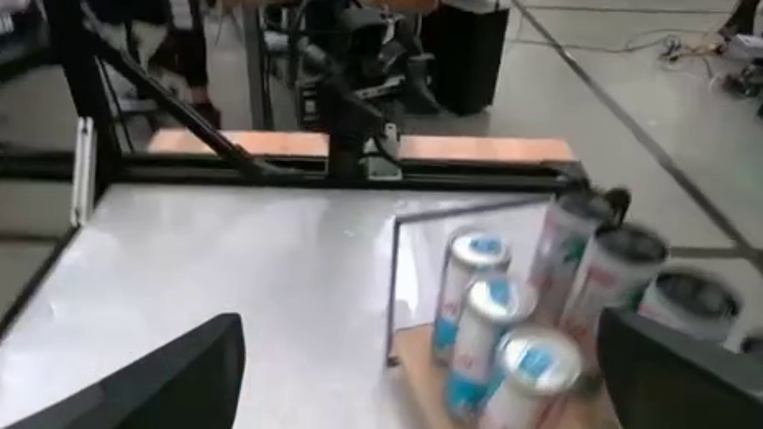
| fingertip-to-can at pixel (539, 359) displacement (centimeters; positive means left and down and forward) | [-10.1, 12.7, 20.0] |
